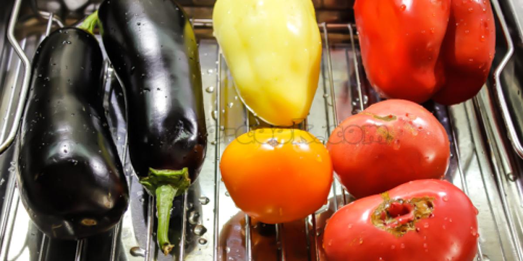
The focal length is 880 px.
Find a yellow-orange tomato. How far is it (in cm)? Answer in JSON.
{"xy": [277, 174], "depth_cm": 59.7}
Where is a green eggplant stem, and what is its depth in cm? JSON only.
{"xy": [165, 198], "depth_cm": 59.7}
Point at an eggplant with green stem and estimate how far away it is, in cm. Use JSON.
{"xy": [69, 142], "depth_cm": 58.8}
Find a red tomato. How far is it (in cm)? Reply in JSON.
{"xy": [388, 148], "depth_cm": 60.2}
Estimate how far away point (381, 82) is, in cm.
67.9
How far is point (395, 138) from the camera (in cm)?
60.1
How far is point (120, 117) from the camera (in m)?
0.701
